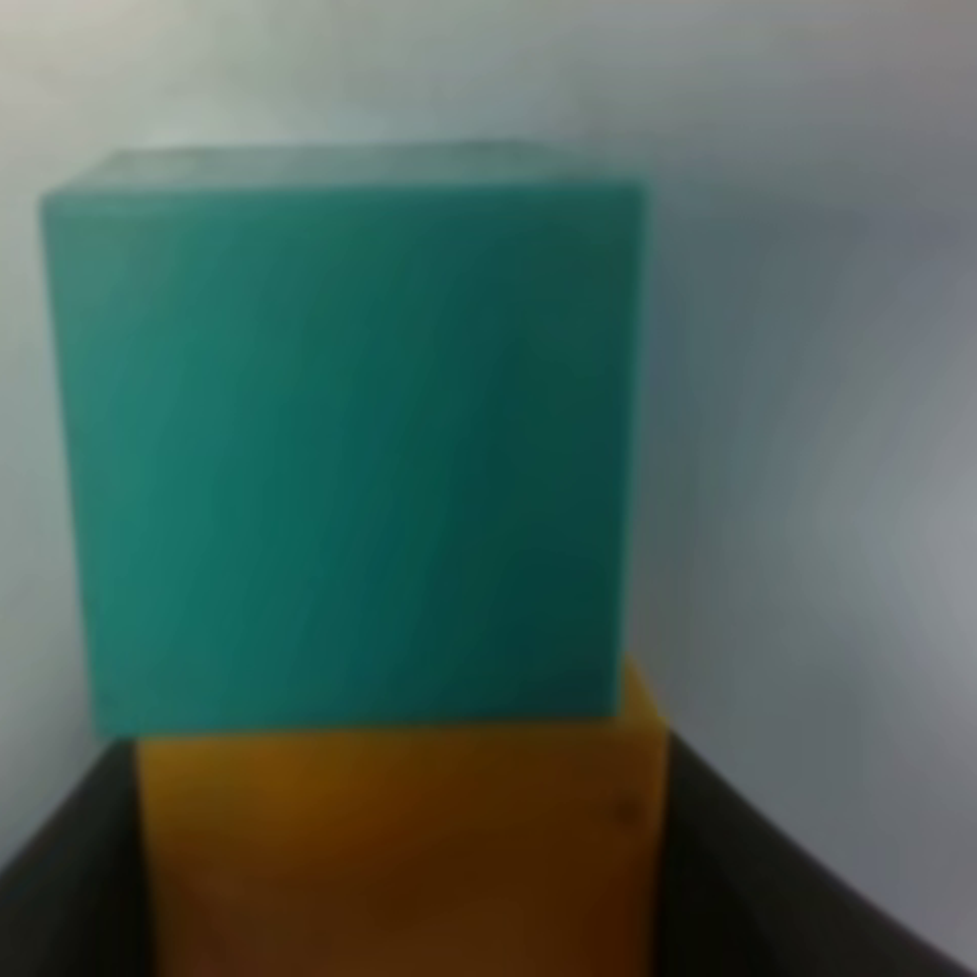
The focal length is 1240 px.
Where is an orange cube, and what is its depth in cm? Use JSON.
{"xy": [397, 857], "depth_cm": 10.1}
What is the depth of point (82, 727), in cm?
13.7
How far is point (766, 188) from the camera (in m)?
0.120
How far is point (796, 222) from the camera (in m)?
0.122
